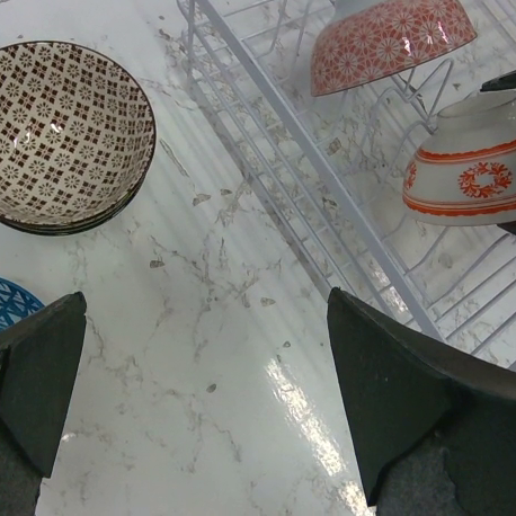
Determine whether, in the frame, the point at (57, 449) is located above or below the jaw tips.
below
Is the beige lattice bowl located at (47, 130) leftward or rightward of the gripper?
left
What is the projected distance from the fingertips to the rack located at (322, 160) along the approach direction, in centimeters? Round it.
10 centimeters
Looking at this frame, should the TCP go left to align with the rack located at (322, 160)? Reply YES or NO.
NO
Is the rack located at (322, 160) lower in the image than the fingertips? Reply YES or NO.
NO
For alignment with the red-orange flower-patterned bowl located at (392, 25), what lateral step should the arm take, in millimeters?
116 millimeters to the right
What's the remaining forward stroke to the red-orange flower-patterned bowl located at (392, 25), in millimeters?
200 millimeters
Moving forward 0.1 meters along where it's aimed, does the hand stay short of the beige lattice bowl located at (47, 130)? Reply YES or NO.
YES
